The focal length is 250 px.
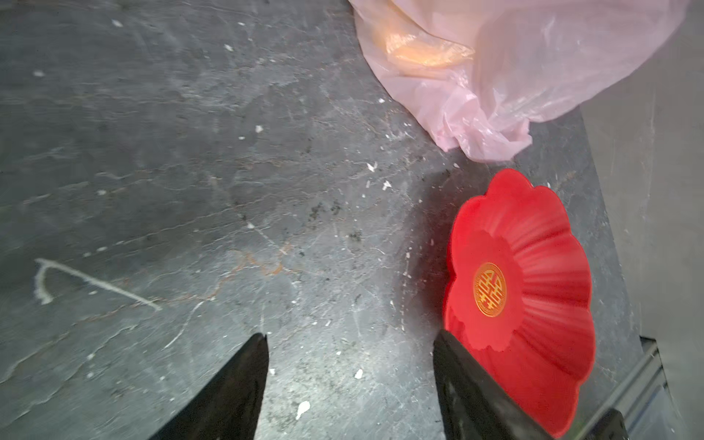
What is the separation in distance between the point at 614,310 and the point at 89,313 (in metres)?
0.695

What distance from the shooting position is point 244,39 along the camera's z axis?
0.719 feet

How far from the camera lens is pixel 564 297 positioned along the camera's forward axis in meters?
0.319

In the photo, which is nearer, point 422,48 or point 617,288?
point 422,48

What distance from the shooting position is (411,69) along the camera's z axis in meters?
0.269

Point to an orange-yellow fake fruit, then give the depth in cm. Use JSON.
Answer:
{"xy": [426, 50], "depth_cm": 27.6}

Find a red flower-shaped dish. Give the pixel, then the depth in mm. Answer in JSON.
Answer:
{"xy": [534, 235], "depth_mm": 327}

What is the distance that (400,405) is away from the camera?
233 mm

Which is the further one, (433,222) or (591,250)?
(591,250)

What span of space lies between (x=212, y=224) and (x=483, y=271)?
299 millimetres

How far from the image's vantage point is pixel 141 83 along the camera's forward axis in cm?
18.1

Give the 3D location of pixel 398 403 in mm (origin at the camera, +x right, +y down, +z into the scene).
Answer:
(45, 172, 232)

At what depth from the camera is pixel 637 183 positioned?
482 millimetres

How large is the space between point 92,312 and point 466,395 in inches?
8.32

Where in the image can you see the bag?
(514, 76)

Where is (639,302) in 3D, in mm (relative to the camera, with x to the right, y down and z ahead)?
(573, 175, 490)

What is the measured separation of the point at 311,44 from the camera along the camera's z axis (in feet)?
0.816

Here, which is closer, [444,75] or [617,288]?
[444,75]

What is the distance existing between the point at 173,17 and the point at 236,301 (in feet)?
0.709

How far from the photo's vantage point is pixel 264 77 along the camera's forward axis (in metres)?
0.222
